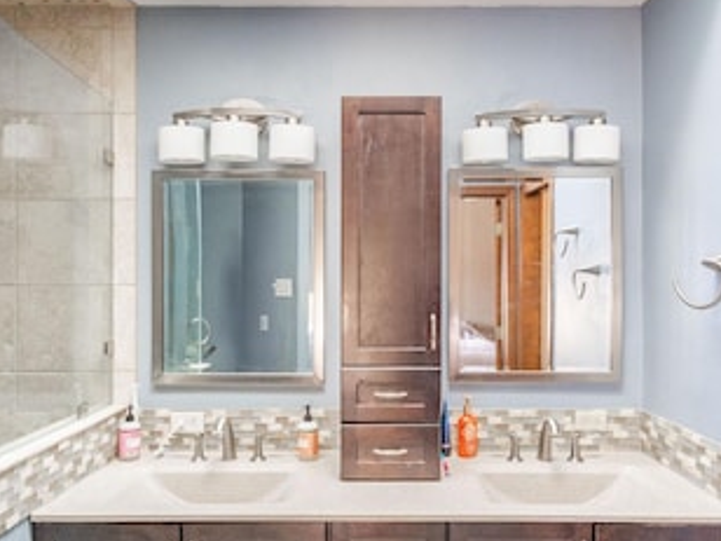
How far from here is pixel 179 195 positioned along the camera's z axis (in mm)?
2216

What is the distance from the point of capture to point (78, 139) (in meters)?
2.03

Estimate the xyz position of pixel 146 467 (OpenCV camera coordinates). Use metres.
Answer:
(-0.69, 0.63, 2.08)

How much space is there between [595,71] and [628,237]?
0.58 metres

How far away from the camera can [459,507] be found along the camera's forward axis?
171 centimetres

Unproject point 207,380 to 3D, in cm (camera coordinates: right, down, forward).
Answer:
(-52, 37, 221)

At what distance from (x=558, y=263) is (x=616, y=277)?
20cm

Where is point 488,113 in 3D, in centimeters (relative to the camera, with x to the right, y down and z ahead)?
(42, -52, 218)

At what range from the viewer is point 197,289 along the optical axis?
2.22m

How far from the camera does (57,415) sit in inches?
74.6

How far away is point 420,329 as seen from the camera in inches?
78.1

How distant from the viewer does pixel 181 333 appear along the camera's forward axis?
7.28 ft

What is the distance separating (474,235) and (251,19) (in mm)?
1053

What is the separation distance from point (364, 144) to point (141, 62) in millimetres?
874

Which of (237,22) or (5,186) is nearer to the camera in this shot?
(5,186)

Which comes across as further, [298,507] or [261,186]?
[261,186]

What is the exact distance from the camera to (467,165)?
7.29 feet

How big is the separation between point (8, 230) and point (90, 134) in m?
0.50

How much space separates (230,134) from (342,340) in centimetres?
76

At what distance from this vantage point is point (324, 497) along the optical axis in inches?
70.8

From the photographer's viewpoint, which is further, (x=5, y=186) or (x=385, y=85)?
(x=385, y=85)
